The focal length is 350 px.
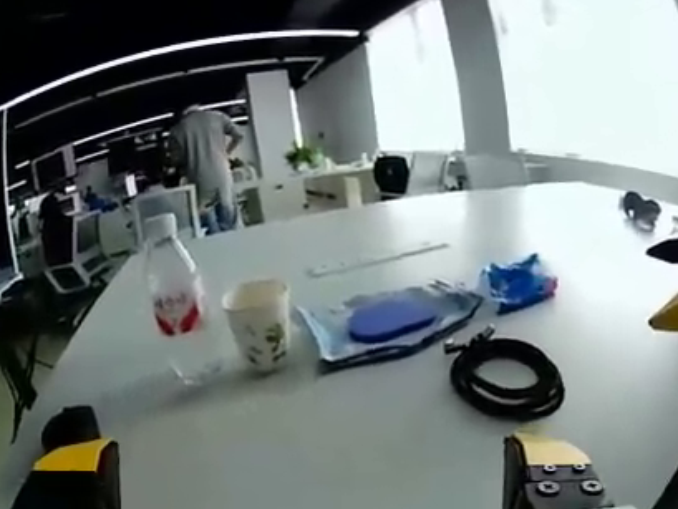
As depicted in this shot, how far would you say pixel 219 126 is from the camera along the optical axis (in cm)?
259.6

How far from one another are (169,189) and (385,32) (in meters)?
3.455

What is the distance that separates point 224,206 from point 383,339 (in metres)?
2.508

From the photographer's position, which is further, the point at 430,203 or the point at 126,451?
the point at 430,203

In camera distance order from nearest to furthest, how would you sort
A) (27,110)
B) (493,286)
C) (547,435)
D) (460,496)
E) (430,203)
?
(460,496), (547,435), (493,286), (430,203), (27,110)

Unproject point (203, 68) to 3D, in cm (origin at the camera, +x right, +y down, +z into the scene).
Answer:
(-195.1, -289.1, 451.5)

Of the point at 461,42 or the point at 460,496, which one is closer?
the point at 460,496

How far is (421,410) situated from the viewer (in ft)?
0.884

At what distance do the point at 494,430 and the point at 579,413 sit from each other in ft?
0.281

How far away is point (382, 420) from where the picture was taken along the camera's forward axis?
0.265m

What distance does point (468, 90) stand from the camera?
9.692 ft

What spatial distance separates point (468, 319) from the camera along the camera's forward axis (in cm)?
39.8

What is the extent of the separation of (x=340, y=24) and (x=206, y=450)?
4.980 metres

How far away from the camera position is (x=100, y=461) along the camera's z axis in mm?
72

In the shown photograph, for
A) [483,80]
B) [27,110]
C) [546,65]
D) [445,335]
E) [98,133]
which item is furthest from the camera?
[98,133]

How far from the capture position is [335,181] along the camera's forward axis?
4.603m

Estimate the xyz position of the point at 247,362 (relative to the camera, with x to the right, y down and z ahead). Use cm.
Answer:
(-9.3, 11.0, 33.9)

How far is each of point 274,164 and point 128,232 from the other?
12.260 ft

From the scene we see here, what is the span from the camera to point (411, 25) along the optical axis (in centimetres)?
338.4

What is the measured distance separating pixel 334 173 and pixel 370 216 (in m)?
2.649

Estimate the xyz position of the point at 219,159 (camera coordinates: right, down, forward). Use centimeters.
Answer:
(-92.5, -77.0, 260.9)

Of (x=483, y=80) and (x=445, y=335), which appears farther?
(x=483, y=80)

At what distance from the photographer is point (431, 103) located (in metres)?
3.530
